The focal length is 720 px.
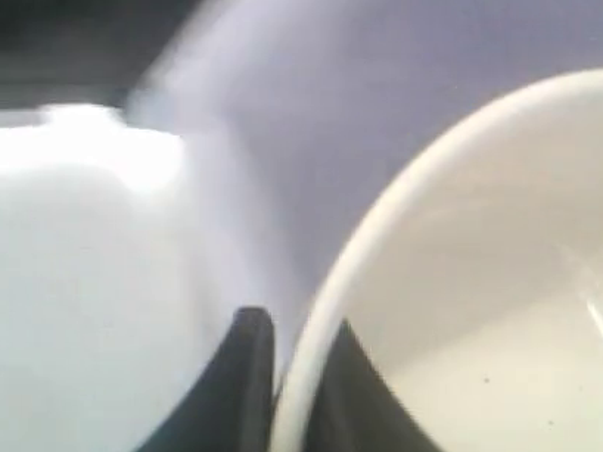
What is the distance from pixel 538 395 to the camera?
162 mm

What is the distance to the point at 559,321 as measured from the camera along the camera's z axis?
0.163m

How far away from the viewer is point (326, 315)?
0.103m

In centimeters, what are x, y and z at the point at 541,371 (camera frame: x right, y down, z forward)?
(5.2, 3.1, 16.2)

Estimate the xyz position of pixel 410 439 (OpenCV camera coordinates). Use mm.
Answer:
(12, 23, 83)

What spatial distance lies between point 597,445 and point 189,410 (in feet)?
0.372

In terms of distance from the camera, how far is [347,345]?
0.344 ft

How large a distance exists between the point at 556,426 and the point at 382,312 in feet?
0.168

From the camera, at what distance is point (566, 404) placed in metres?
0.164

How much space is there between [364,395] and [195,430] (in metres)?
0.022

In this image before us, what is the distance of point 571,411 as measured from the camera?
0.539ft

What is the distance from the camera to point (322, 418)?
8.8cm

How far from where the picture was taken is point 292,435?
97 mm

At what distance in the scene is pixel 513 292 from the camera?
15.8cm

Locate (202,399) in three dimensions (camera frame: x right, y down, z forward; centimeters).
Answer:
(-1.2, 2.1, 8.9)
